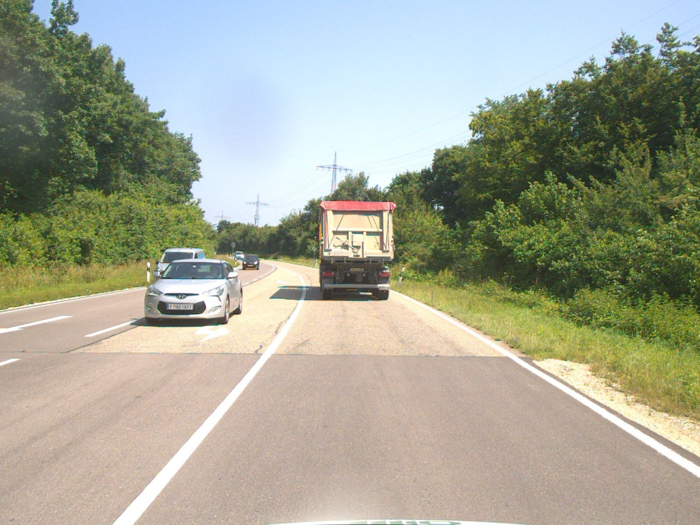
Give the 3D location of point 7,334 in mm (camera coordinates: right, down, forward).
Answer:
(-6448, 1304, 13481)

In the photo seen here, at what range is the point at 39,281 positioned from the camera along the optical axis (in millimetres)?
28178

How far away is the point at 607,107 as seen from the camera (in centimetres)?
3793

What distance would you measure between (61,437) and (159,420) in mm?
965

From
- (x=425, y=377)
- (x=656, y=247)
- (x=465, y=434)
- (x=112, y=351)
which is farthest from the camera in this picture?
(x=656, y=247)

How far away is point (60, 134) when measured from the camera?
156 ft

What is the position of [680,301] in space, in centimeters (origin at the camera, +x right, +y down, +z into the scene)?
(664, 75, 1404)

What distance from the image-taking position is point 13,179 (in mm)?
50289

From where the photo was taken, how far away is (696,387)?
8118 mm

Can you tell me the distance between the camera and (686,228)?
659 inches

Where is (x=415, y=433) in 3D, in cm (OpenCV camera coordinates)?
(58, 145, 628)

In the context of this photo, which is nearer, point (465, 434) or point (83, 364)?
point (465, 434)

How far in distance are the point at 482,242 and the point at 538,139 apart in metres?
8.87

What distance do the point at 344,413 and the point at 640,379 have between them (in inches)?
174

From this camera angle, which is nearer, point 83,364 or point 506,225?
point 83,364

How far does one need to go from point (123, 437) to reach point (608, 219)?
69.8 feet

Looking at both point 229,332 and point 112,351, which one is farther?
point 229,332

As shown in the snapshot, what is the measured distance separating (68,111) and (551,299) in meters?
38.3

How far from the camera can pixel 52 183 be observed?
50.8m

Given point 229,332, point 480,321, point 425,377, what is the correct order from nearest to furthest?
point 425,377 → point 229,332 → point 480,321

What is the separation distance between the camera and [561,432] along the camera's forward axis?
6316mm

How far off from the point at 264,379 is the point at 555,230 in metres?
20.4

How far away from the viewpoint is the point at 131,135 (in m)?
72.0
